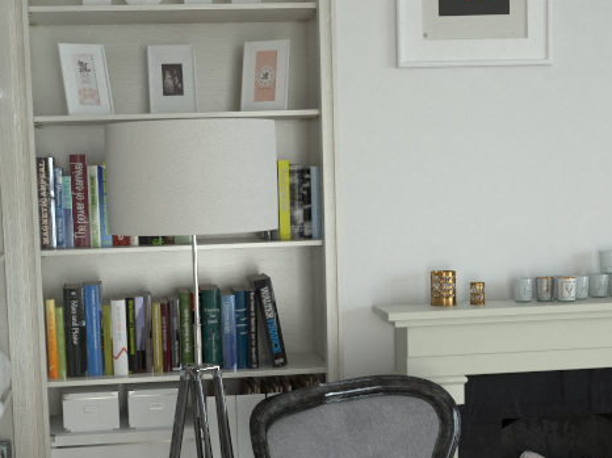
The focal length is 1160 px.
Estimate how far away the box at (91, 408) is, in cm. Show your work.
Edges: (62, 411), (119, 411)
Actual size ≈ 18.5 cm
Size in pixels = 119 - 62 = 57 px
Depth = focal length × actual size / size in pixels = 1160 × 18.5 / 57 = 376.5 cm
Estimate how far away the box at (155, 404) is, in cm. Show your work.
Edges: (128, 406), (176, 406)
Actual size ≈ 15.8 cm
Size in pixels = 176 - 128 = 48 px
Depth = focal length × actual size / size in pixels = 1160 × 15.8 / 48 = 381.8 cm
